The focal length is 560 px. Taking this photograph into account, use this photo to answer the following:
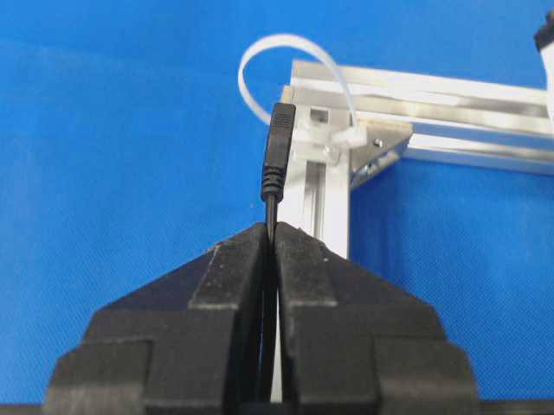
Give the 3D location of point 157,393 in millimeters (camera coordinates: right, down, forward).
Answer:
(-16, 25, 78)

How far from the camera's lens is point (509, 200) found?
26.6 centimetres

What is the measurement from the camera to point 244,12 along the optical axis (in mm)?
326

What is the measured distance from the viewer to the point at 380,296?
0.098 meters

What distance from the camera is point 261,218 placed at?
0.252m

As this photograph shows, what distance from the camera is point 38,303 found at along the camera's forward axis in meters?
0.225

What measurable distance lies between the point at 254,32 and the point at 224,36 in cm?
1.7

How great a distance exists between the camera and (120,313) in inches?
3.58

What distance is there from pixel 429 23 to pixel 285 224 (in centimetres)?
23.3

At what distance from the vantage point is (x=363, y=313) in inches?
3.59

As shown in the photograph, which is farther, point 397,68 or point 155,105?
point 397,68

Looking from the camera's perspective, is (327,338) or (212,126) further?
(212,126)

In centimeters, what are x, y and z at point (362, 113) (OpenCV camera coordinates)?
(4.0, -4.6, 25.2)

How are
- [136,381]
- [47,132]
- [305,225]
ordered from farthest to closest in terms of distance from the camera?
[47,132]
[305,225]
[136,381]

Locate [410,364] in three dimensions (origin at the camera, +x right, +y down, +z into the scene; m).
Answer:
(0.019, 0.021, 0.079)

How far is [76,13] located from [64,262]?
6.23 inches

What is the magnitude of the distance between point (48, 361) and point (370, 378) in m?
0.170

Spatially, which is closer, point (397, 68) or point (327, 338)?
point (327, 338)

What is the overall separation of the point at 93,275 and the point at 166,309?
5.93 inches

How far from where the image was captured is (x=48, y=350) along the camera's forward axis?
21.5cm

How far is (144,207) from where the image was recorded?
0.825ft

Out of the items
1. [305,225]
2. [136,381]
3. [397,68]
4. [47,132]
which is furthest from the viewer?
[397,68]

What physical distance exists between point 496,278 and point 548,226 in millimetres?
41
